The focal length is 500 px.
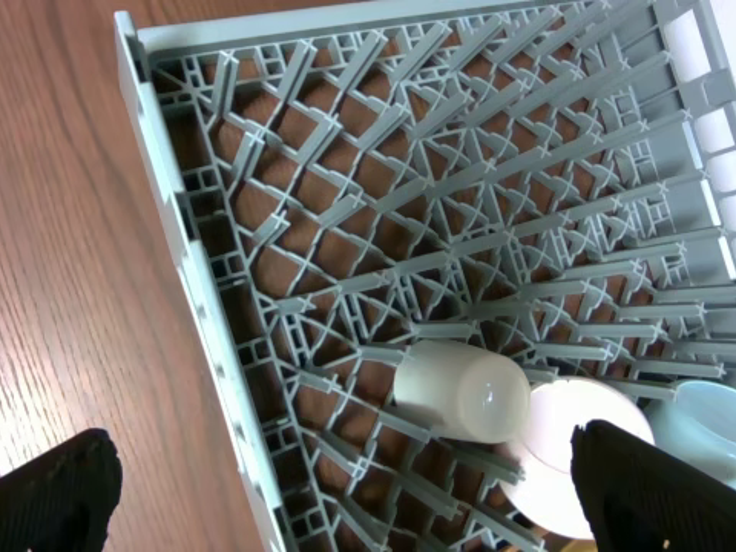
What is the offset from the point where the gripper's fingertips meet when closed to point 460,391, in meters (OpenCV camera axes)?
(0.067, 0.041, 0.233)

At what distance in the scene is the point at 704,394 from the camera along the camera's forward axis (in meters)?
0.446

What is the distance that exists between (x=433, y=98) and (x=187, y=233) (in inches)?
10.49

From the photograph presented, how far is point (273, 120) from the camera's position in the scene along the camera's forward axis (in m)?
0.393

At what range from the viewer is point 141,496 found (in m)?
0.344

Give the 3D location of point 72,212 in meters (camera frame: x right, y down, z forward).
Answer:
(-0.216, -0.047, 0.349)

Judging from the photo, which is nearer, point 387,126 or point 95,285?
point 95,285

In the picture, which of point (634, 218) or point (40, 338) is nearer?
point (40, 338)

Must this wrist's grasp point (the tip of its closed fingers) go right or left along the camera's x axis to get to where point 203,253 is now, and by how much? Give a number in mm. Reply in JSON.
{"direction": "left", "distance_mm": 88}

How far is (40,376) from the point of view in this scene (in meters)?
0.330

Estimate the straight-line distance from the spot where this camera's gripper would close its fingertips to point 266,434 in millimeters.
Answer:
292

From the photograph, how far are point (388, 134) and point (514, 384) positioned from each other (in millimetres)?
224

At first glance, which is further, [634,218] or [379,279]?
[634,218]

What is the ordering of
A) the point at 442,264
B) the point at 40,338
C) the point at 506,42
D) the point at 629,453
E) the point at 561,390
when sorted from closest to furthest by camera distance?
the point at 629,453, the point at 40,338, the point at 561,390, the point at 442,264, the point at 506,42

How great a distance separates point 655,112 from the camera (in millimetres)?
526

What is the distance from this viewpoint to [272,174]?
39.4 centimetres

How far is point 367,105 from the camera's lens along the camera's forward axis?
42.7 cm

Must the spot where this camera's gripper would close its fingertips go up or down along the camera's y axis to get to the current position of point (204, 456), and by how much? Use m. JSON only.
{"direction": "down", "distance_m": 0.100}

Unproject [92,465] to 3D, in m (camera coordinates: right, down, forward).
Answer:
(-0.051, 0.035, 0.089)

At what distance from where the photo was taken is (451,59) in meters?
0.456

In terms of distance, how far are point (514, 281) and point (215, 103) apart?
29.6 centimetres

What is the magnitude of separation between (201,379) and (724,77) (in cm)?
52.9

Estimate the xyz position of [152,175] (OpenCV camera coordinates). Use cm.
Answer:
(-15.9, -7.4, 35.7)

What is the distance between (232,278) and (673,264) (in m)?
0.449

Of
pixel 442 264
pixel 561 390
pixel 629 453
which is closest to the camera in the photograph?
pixel 629 453

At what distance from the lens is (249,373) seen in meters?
0.367

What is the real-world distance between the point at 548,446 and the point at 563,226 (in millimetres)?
223
